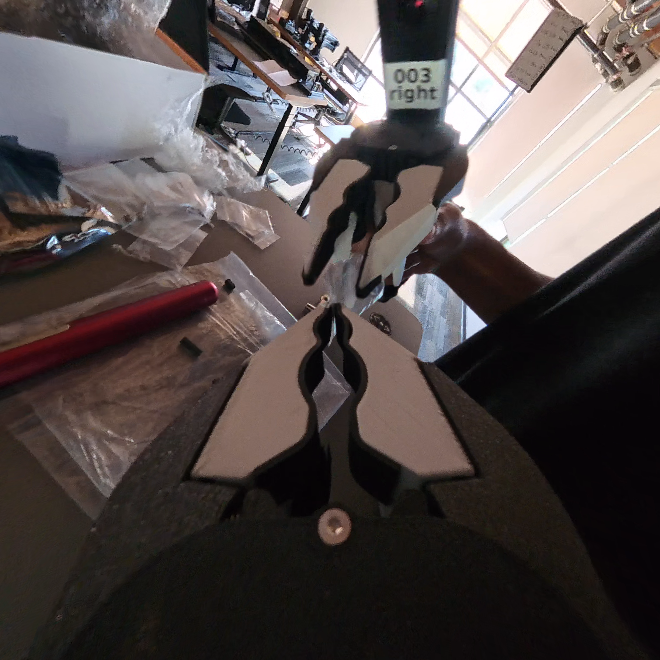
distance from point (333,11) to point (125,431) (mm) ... 6744
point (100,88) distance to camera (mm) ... 228
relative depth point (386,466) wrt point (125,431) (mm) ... -99
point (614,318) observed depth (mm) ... 185
